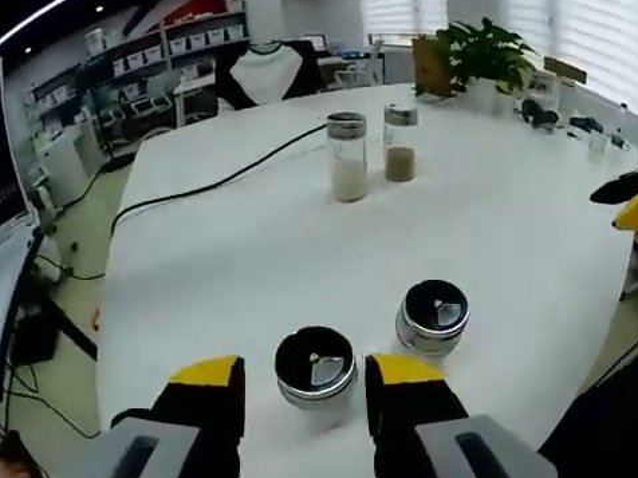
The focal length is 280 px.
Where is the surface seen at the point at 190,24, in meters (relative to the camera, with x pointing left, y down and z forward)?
(2.047, -3.489, 3.242)

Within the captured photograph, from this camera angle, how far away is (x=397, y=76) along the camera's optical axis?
7.777 feet

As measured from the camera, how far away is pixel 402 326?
0.162 metres

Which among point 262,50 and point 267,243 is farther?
point 262,50

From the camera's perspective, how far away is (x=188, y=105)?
3336 millimetres

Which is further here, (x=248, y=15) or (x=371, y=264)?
(x=248, y=15)

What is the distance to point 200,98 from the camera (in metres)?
3.354

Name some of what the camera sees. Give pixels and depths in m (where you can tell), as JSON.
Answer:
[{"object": "white table", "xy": [514, 224], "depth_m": 0.341}, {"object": "black cable", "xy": [204, 189]}, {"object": "potted plant", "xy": [484, 48], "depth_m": 0.677}]

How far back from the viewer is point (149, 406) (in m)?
0.184

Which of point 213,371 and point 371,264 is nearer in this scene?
point 213,371

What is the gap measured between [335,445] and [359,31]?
15.249 feet

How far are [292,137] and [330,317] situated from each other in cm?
51.2

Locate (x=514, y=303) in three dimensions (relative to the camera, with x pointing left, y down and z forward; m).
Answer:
(-0.209, 0.069, 0.244)

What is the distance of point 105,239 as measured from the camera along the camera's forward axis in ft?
5.414

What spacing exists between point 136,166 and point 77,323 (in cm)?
117.4

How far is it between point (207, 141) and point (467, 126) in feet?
2.417

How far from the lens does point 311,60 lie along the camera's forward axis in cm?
103.9

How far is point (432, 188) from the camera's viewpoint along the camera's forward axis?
426 millimetres
